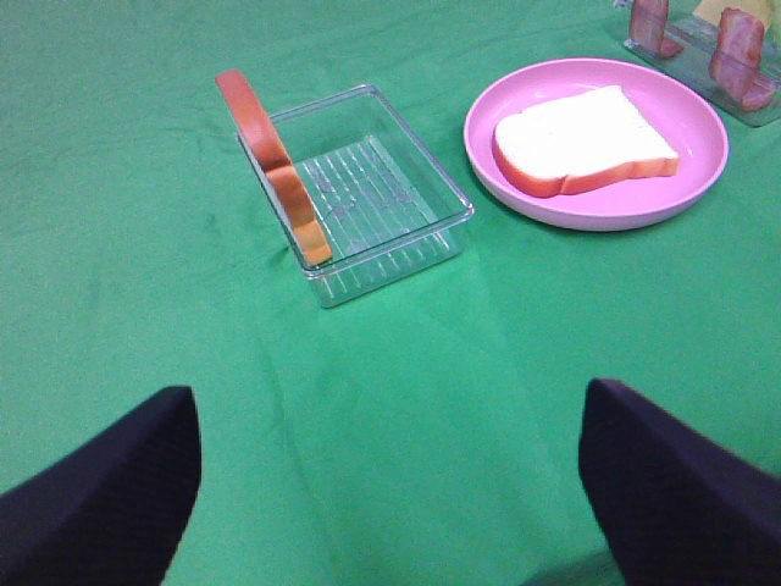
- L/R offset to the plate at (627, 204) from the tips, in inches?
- 7.8 in right
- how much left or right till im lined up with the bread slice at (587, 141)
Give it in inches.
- 6.8 in right
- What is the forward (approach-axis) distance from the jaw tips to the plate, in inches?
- 14.4 in
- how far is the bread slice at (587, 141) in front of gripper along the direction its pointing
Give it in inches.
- 16.1 in
